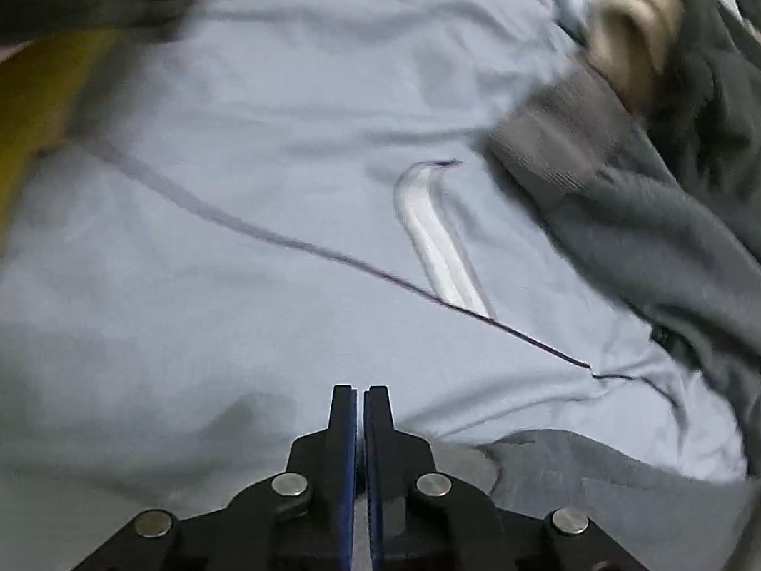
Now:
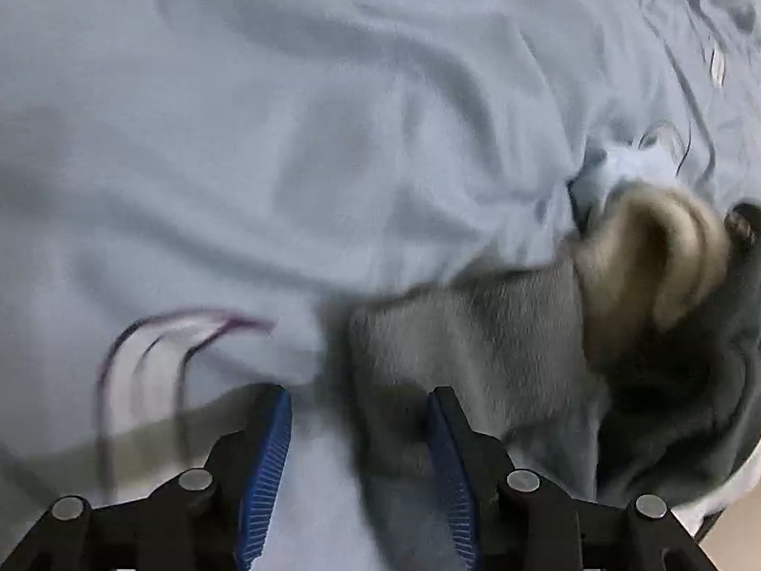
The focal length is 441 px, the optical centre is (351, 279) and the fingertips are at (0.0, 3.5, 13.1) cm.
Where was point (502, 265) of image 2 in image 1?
[546, 83]
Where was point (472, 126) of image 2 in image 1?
[488, 25]
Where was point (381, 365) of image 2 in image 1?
[516, 154]
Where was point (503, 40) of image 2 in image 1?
out of view
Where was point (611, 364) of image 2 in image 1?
[646, 108]
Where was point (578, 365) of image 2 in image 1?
[616, 113]
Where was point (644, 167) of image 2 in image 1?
out of view
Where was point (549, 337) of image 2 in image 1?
[593, 106]
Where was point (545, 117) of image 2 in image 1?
out of view
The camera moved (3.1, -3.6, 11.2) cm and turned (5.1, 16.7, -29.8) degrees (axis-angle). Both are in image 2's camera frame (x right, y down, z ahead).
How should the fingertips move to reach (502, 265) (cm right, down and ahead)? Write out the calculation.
In image 1: (546, 83)
Lens distortion: too large to triangulate
Estimated depth ≈ 15.9 cm
Right of the camera ≈ 5.7 cm
Down from the camera ≈ -0.5 cm
From the fingertips = (right, down, depth) - fingertips = (5.7, -0.5, 15.9) - (0.0, 3.5, 13.1) = (5.7, -4.0, 2.8) cm
Would closing now pinch that exact spot? no
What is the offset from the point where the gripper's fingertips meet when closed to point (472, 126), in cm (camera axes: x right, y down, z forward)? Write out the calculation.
In image 1: (488, 25)
Lens distortion: too large to triangulate
Estimated depth ≈ 13.7 cm
Right of the camera ≈ 4.1 cm
Down from the camera ≈ -5.1 cm
From the fingertips = (right, down, depth) - fingertips = (4.1, -5.1, 13.7) - (0.0, 3.5, 13.1) = (4.1, -8.6, 0.6) cm
Would closing now pinch that exact spot? no
